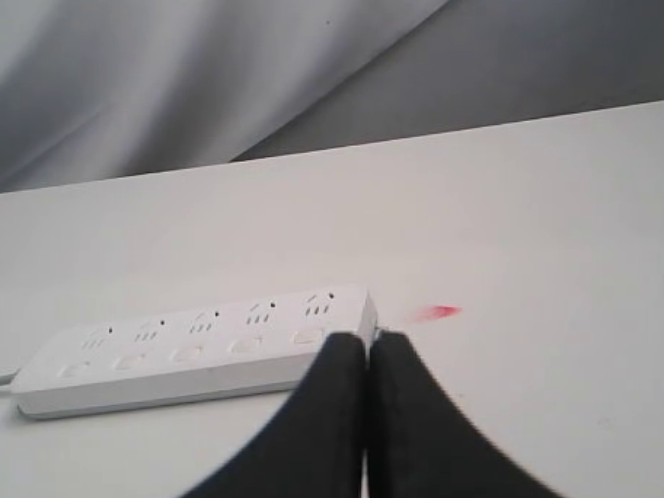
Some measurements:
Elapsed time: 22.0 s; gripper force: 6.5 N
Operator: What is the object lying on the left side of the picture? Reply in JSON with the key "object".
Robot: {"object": "power strip"}
Operator: What is the distance between the spot at (437, 80) and the power strip at (185, 356), measured point to point? Roughly is fine. Use a full sentence.
Robot: Taking depth into account, the spot at (437, 80) and the power strip at (185, 356) are 54 cm apart.
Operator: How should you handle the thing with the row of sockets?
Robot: Grip it gently by its long plastic sides, keep your fingers out of the sockets, and avoid tugging on its cord.
Operator: Which is closer: the spot at (437, 80), the spot at (495, 354)? Use a full sentence.
Robot: Between the spot at (495, 354) and the spot at (437, 80), the nearer to the camera turns out to be the spot at (495, 354).
Operator: If you stretched a string from the spot at (363, 107) straight to the spot at (236, 420), how long would it be? Roughly is fine. Use a full sentence.
Robot: The direct distance between the spot at (363, 107) and the spot at (236, 420) works out to 58 cm.
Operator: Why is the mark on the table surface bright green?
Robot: The mark on the table is actually red or pinkish-red, not green.
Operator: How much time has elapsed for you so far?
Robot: 22.0 seconds
